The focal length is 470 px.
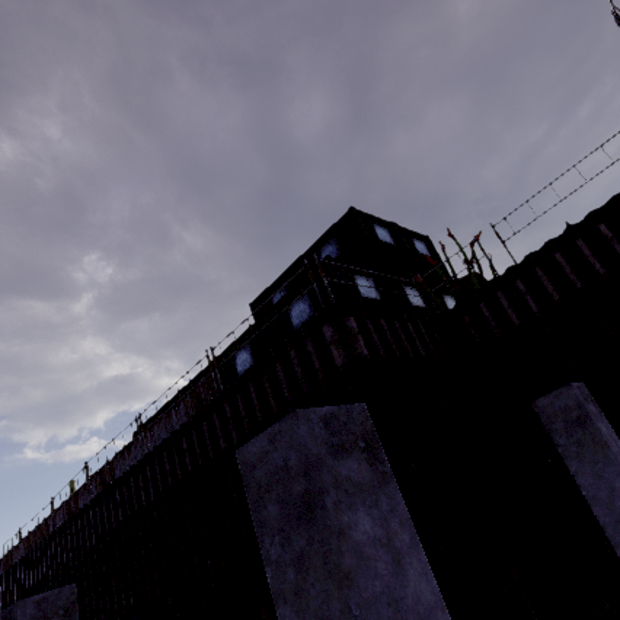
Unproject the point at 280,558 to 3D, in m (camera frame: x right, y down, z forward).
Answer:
(-0.15, 1.33, 2.56)

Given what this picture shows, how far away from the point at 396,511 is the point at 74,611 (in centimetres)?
502

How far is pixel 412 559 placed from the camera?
253cm

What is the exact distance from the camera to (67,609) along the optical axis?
5687mm

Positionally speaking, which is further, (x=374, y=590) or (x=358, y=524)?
(x=358, y=524)

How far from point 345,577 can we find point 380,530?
1.12 feet

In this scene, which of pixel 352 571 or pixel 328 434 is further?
pixel 328 434

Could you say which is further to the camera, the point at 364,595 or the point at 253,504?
the point at 253,504

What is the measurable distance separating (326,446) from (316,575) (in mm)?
616

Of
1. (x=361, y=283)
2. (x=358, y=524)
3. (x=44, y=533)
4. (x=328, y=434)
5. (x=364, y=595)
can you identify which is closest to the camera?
(x=364, y=595)

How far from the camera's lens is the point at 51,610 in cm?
559

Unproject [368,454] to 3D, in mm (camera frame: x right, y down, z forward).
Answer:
(358, 850, 2759)

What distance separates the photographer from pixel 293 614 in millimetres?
2459

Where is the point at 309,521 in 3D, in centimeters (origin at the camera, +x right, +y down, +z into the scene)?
(1, 108, 244)

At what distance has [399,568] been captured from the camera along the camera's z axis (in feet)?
7.99

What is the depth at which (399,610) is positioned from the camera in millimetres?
2291

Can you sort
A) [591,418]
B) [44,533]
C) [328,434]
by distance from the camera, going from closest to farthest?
[328,434]
[591,418]
[44,533]

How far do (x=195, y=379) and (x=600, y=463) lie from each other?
13.2 meters

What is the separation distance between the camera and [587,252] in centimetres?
927

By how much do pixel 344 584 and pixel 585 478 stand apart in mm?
5024

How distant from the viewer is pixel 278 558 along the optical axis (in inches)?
101

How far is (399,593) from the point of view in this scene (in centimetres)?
235

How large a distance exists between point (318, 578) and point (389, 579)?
356 mm
